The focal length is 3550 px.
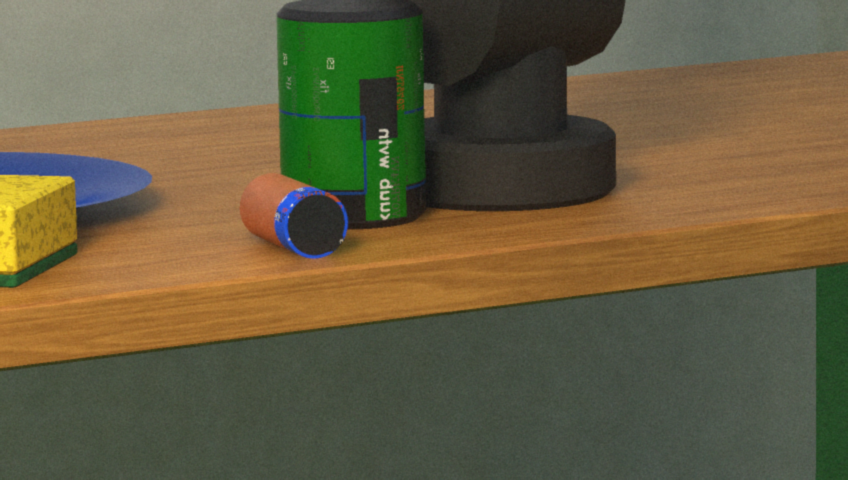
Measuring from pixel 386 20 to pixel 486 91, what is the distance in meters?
0.095

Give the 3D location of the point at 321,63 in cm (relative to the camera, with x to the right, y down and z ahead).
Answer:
(-5.1, -8.8, 177.1)

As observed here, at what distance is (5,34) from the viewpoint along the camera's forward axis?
2.339 metres

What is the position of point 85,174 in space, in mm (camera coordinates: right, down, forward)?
(-181, -35, 1899)

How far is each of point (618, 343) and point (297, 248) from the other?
92.1 centimetres

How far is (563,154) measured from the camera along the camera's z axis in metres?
1.831

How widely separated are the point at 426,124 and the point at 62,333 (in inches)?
13.18

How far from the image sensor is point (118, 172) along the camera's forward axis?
1.889 m

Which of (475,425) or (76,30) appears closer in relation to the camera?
(76,30)

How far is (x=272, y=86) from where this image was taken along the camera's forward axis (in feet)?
7.996

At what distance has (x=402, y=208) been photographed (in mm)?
1791

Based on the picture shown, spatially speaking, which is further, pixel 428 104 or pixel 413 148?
pixel 428 104

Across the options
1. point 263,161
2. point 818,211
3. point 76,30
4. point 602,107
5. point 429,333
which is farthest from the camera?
point 429,333

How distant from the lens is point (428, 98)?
2.238 metres

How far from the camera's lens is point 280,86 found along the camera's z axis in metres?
1.796

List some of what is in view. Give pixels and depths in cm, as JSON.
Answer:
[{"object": "battery", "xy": [293, 215], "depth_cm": 170.3}]

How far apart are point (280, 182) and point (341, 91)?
0.211 ft

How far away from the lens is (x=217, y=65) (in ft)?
7.923
